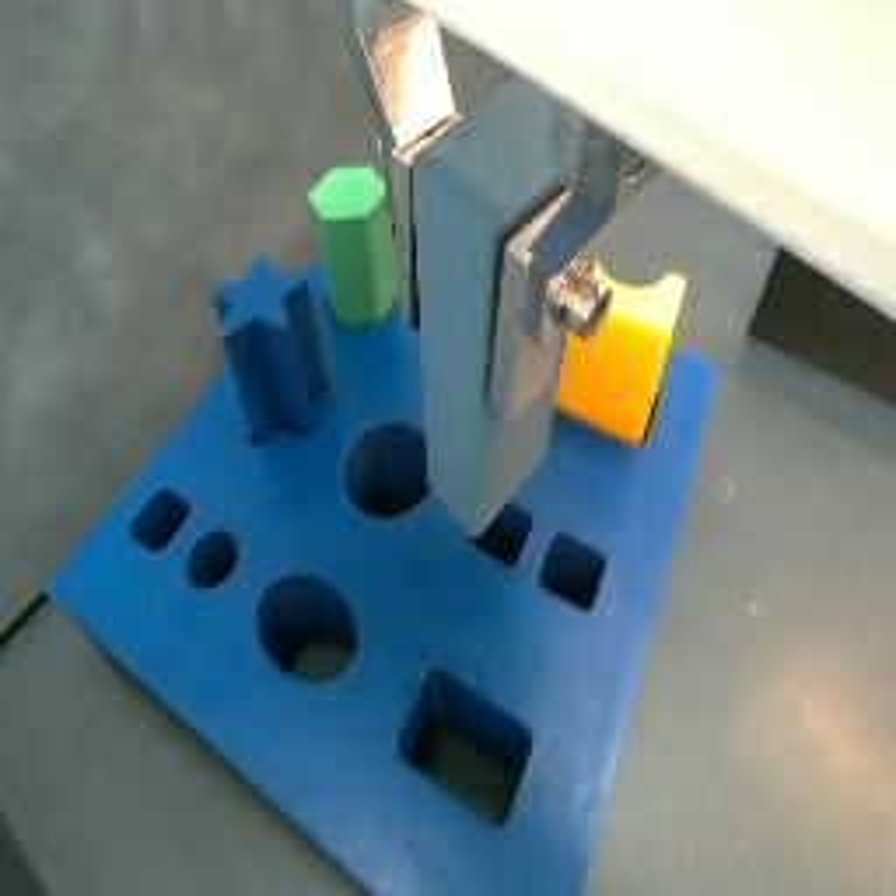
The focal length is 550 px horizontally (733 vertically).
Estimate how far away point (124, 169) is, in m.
0.32
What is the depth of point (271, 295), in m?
0.24
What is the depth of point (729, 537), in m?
0.29
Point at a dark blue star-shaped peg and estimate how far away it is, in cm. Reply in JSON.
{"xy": [267, 330], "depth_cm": 23.5}
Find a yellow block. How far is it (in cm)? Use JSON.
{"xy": [610, 379], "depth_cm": 24.3}
